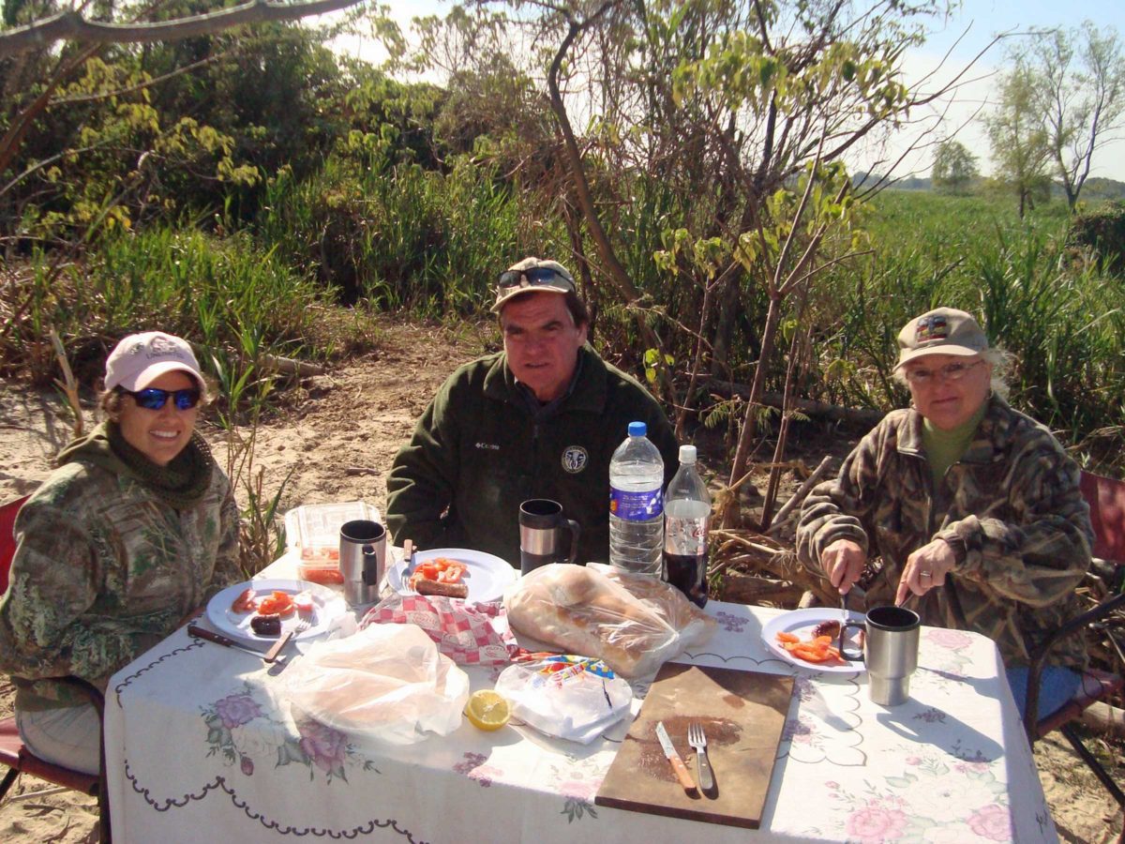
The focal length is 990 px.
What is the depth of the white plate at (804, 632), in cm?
218.4
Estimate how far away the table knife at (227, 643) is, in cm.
204.7
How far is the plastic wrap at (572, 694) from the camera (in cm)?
180.0
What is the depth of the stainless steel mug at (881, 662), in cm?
184.0
